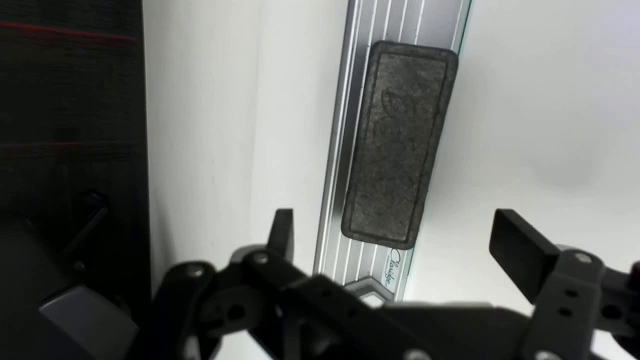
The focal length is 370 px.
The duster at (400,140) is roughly five centimetres across.
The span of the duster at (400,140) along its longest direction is twelve centimetres.
